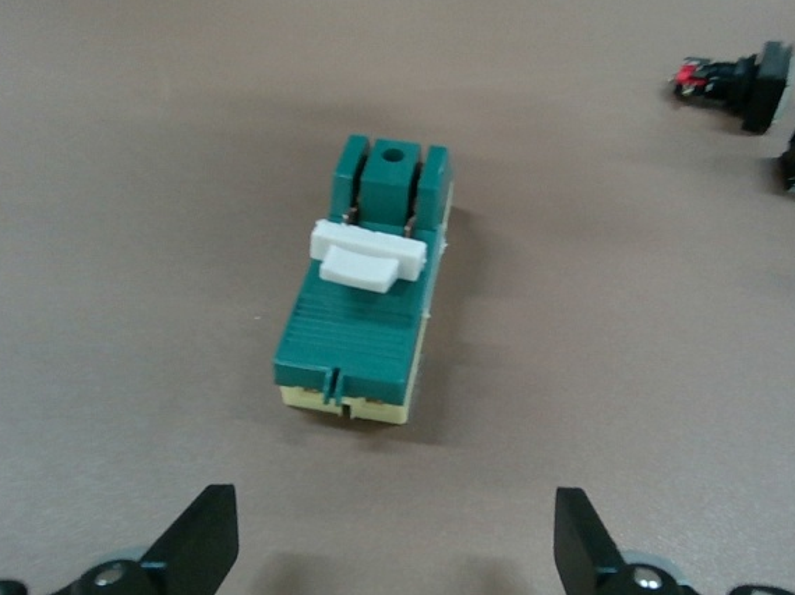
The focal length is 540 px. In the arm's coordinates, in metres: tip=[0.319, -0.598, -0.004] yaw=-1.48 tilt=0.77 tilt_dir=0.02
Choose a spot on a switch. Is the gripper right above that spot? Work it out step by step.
Switch: pixel (370, 308)
Spot straight below the gripper: (395, 526)
Offset right in the image: about -0.010 m
Offset up in the image: about 0.061 m
Image right, in the arm's axes = (cos(yaw), sin(yaw)) = (cos(-1.48), sin(-1.48)) = (0.091, -0.996)
Image up, in the arm's axes = (-sin(yaw), cos(yaw)) = (0.996, 0.091)
Move = offset right * image right + offset up * image up = -0.010 * (0.091, -0.996) + 0.061 * (0.996, 0.091) = (0.060, 0.016) m
Target = tip + move = (0.319, -0.598) + (0.060, 0.016) = (0.379, -0.582) m
Length of the move = sqrt(0.060^2 + 0.016^2) = 0.062 m
Lined up (within 0.02 m)? 0.062 >= 0.02, so no
